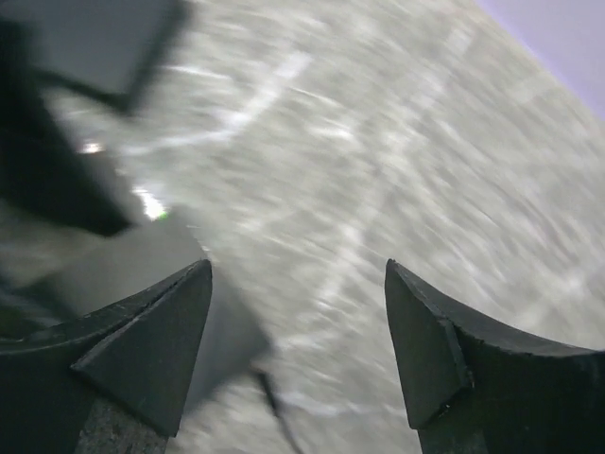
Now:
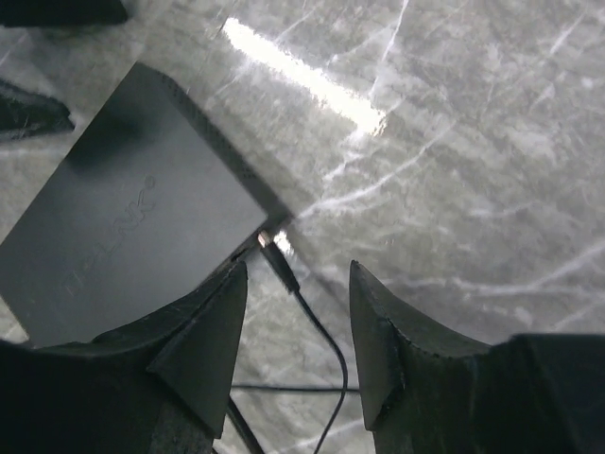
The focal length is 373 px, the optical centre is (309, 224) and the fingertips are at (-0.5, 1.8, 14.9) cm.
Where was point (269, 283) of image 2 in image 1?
[244, 408]
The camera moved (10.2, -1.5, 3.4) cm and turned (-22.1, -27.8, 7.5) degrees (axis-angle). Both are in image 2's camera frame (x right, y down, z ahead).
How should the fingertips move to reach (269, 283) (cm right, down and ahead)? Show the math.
In image 1: (244, 408)
Lens distortion: small
Without the rotation = (244, 408) rotated by (22.1, 27.8, -7.5) degrees = (443, 248)
Disparity in x = 443 - 269 = 174 px
Pixels from centre = 443 - 309 = 134 px
Depth = (focal length * move right - pixels from centre * move ahead) / disparity = (373 * 10.2 - 134 * 3.4) / 174 = (3804.6 - 455.6) / 174 = 3349 / 174 = 19.2 cm
Right of the camera = (x - centre x) * depth / focal length = (269 - 309) * 19.2 / 373 = -2.1 cm
Down from the camera = (y - centre y) * depth / focal length = (283 - 224) * 19.2 / 373 = 3.0 cm
From the fingertips = (right, down, depth) - fingertips = (-2.1, 3.0, 19.2) - (-0.5, 1.8, 14.9) = (-1.6, 1.2, 4.3) cm
Between the fingers? no
